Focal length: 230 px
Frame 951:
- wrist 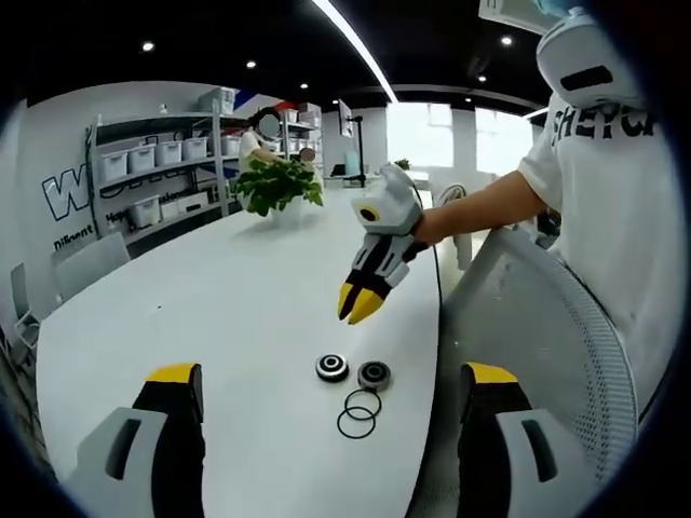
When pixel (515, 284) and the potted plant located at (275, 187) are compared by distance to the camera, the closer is pixel (515, 284).
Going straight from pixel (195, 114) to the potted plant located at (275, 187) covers 1.95 meters.
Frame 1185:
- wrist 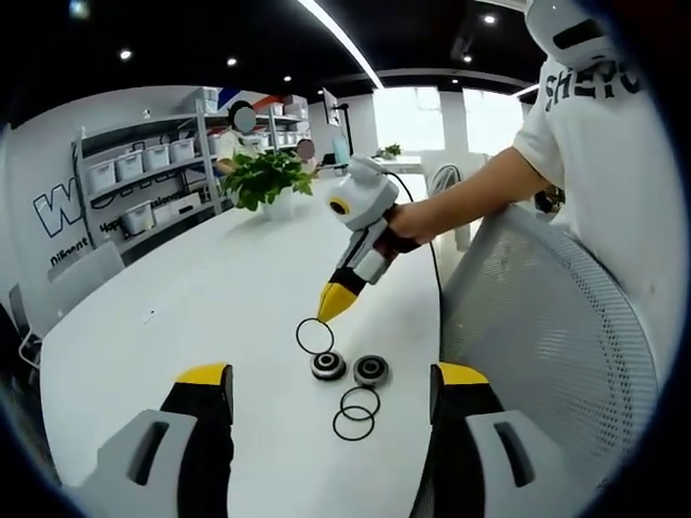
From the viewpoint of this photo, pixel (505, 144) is 3.99 meters away.
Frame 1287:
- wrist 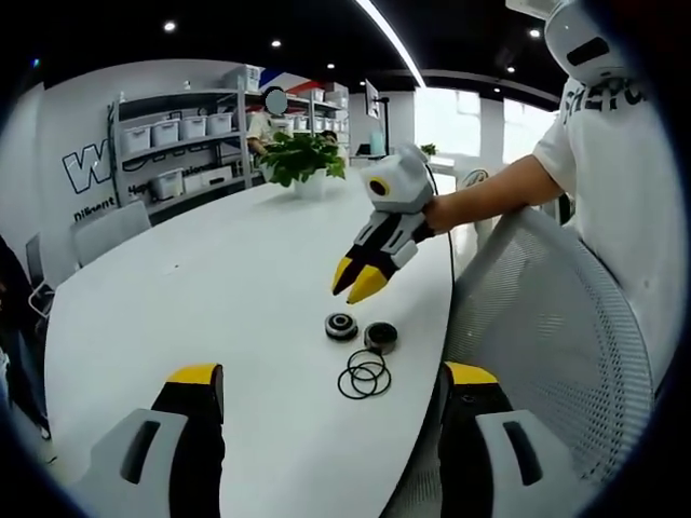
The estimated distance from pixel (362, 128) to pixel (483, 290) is 5.95 meters.
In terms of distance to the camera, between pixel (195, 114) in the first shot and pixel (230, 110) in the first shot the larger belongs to pixel (230, 110) in the first shot.
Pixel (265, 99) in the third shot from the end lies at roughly 3.23 meters from the camera.
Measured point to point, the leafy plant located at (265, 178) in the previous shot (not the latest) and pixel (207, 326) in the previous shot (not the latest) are 0.63 meters apart.
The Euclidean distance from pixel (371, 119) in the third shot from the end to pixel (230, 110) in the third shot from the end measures 4.01 meters.
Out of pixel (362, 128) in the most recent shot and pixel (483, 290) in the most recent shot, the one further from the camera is pixel (362, 128) in the most recent shot.
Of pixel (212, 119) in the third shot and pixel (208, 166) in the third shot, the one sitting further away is pixel (208, 166) in the third shot.
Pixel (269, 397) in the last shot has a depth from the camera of 0.21 meters.
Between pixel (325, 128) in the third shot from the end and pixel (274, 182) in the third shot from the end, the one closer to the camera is pixel (274, 182) in the third shot from the end.
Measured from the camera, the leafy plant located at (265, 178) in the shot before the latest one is 0.80 meters away.
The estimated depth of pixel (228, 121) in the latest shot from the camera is 1.86 meters.
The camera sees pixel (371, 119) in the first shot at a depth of 5.01 meters.
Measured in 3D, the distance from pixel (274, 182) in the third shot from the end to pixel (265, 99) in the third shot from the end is 3.76 meters.
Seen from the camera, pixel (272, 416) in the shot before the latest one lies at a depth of 0.21 meters.
